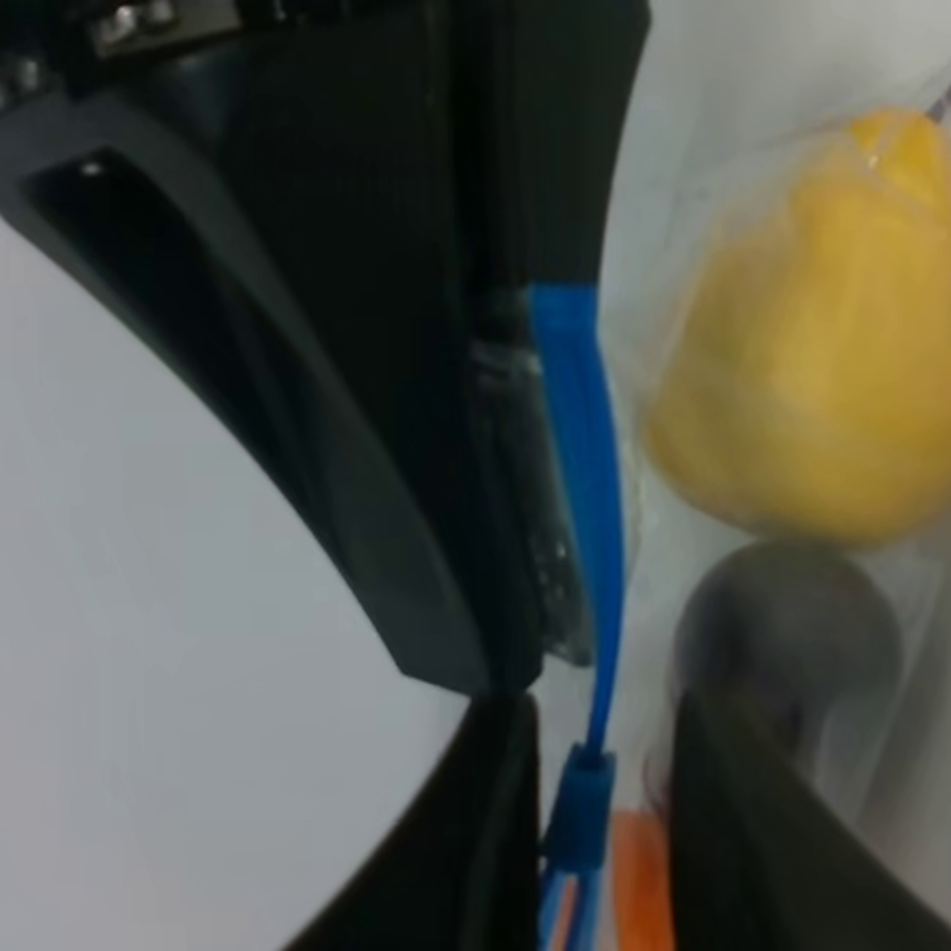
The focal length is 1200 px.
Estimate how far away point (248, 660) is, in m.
0.49
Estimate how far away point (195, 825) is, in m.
0.49
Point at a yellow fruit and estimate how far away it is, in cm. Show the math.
Pixel: (811, 407)
Endpoints: (793, 527), (852, 123)
Span in pixels = sqrt((852 - 793)^2 + (527 - 123)^2) = 408 px
Real span ≈ 7.8 cm
Depth = focal length * real span / span in pixels = 1200 * 7.8 / 408 = 22.9 cm
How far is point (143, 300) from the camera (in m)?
0.12
